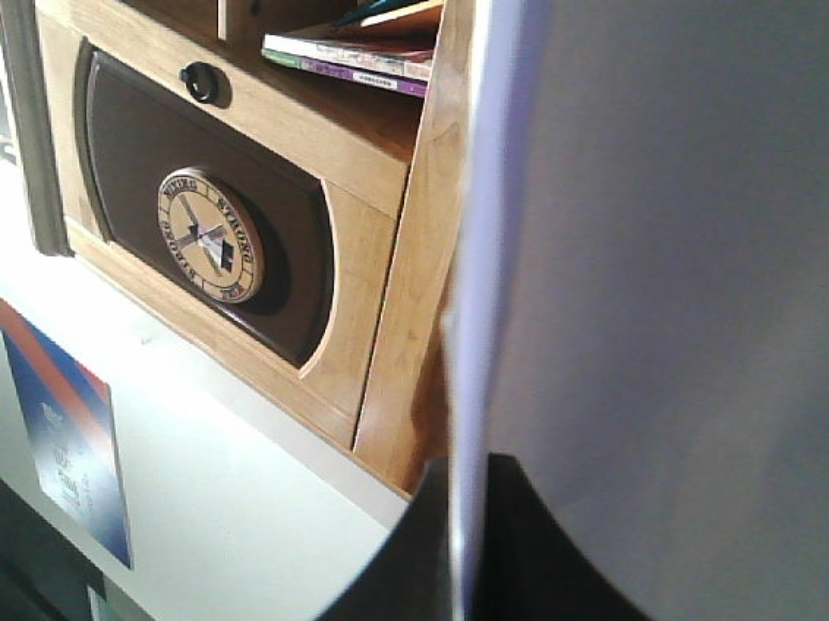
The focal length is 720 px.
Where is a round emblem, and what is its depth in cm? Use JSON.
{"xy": [210, 233], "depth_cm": 88.6}
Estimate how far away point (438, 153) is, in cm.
65.2
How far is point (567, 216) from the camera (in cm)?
19.6
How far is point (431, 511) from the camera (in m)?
0.095
